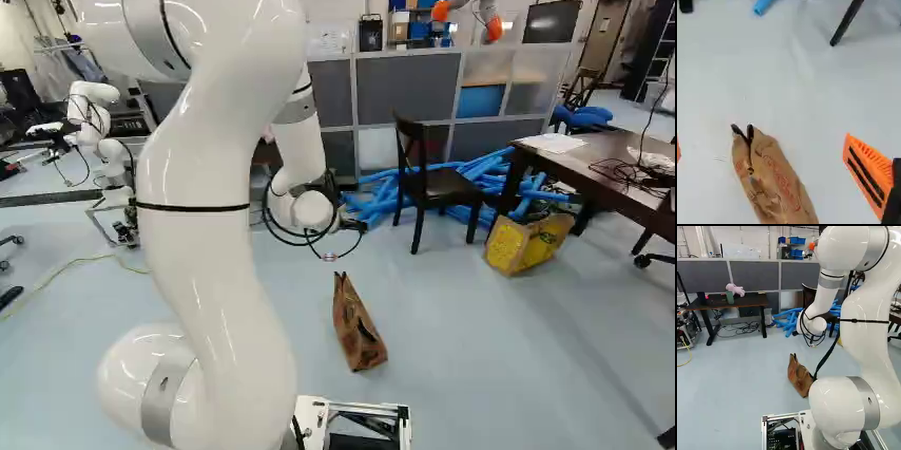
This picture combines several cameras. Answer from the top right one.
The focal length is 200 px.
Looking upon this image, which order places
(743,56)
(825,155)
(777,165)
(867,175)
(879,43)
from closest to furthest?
(867,175) → (777,165) → (825,155) → (743,56) → (879,43)

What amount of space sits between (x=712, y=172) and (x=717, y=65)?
0.482 metres

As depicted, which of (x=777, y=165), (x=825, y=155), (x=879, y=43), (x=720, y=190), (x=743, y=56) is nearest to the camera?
(x=777, y=165)

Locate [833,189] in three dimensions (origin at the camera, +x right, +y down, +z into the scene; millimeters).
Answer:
(168, 294, 833)

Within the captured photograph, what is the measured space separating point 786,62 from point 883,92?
470mm

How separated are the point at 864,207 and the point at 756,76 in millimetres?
686

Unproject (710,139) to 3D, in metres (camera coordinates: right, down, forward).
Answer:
(-0.327, 0.116, 0.820)

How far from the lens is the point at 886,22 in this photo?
115.9 cm

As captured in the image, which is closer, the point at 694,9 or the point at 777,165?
the point at 777,165

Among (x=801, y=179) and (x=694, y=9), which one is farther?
(x=694, y=9)

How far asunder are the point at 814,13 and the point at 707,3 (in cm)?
59.7

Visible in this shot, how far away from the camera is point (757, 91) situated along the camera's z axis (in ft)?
3.003

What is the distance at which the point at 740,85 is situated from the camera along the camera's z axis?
915mm

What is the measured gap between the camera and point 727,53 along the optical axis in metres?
0.956

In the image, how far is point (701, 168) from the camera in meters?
0.781

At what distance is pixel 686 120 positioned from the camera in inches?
32.56

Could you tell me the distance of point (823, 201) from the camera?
2.670 ft

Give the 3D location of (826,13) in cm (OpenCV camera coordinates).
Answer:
(20.5, -54.8, 112.5)

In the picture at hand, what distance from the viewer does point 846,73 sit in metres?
1.012

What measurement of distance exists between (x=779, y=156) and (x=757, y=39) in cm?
60.1

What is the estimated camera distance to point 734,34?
997 mm

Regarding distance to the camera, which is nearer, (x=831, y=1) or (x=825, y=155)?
(x=825, y=155)

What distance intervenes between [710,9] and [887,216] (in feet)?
3.906
